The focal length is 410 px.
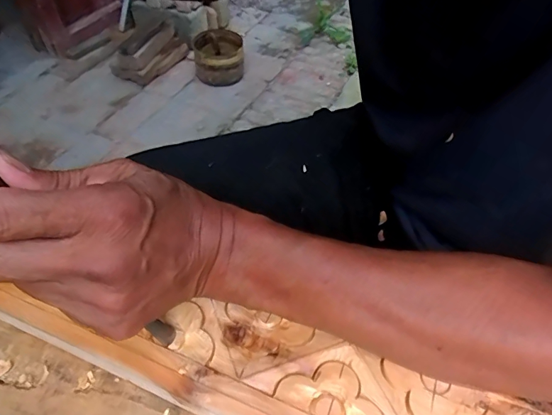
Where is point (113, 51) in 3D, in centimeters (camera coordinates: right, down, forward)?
(-58.4, -55.8, 146.9)

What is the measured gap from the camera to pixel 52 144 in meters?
1.13

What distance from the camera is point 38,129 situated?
1.18 m

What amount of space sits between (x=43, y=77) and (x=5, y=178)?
1.40 m

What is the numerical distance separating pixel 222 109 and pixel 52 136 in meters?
0.49

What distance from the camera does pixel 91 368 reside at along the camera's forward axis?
28.3 cm

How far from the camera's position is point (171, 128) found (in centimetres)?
117.9

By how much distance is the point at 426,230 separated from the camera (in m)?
0.40

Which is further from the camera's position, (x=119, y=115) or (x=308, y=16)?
(x=308, y=16)

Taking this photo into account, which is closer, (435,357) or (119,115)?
(435,357)

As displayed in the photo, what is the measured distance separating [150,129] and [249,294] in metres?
1.02

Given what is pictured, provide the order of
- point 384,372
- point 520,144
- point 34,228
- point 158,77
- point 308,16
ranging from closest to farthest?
point 34,228
point 520,144
point 384,372
point 158,77
point 308,16

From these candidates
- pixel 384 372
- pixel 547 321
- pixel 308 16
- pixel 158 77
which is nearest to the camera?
pixel 547 321

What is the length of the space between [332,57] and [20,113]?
103.1cm

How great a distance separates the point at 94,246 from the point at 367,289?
0.483 ft

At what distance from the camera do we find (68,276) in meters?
0.19

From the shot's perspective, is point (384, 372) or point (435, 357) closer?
point (435, 357)

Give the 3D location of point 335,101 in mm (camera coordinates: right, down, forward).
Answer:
(185, -332, 1281)

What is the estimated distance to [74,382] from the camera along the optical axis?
10.89 inches

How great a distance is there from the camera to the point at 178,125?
1.19 metres

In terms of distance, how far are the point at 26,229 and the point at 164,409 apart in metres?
0.16

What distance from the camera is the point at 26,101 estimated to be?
127.7 cm

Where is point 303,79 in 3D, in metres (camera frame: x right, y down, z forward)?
(0.092, -0.434, 1.388)
